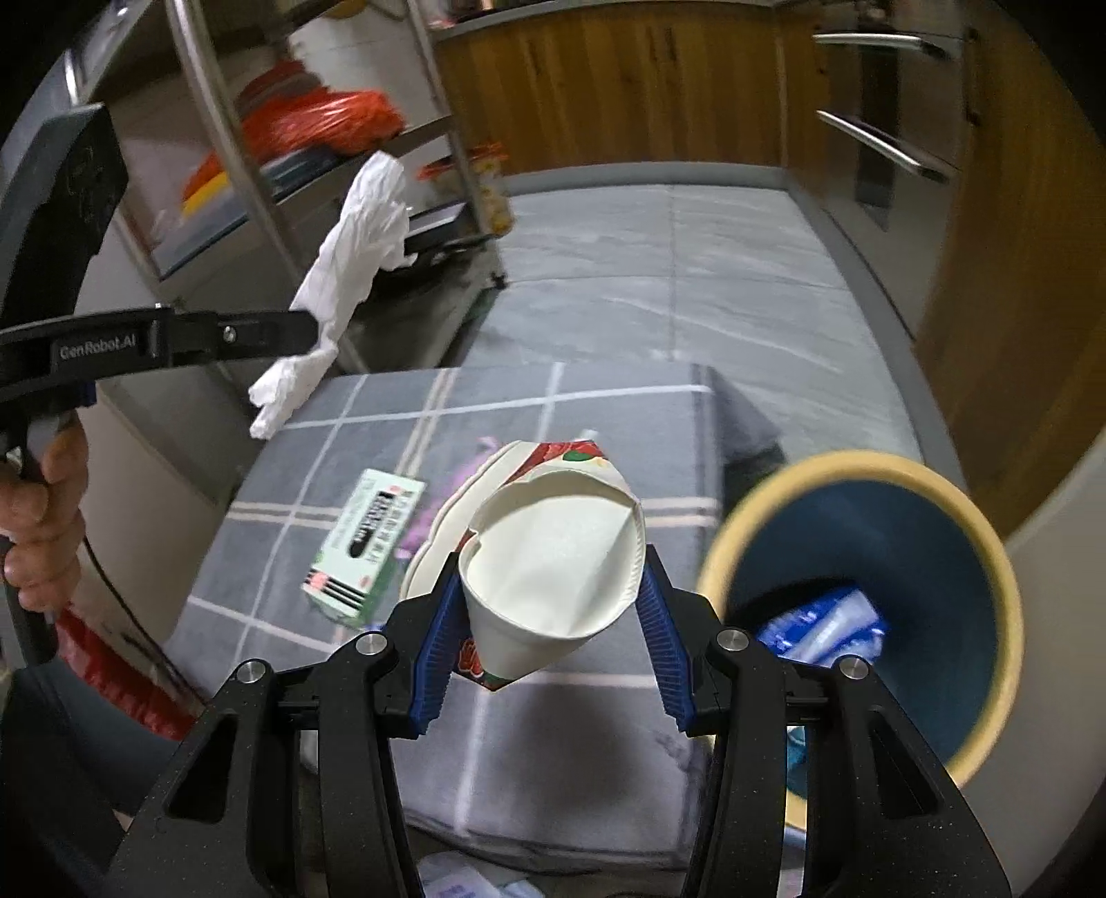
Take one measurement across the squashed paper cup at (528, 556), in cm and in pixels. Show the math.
Real span: about 5.1 cm
Edge pixels: (467, 603), (626, 483)
Apparent span = sqrt((626 - 467)^2 + (603 - 483)^2) = 199 px
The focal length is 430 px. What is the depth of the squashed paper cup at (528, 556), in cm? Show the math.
Distance = focal length * real span / apparent span = 430 * 5.1 / 199 = 11.0 cm
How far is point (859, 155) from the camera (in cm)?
54.2
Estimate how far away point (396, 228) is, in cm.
14.9
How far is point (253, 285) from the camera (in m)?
0.636
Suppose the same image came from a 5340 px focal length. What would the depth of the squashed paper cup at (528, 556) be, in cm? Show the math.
Distance = focal length * real span / apparent span = 5340 * 5.1 / 199 = 136.9 cm
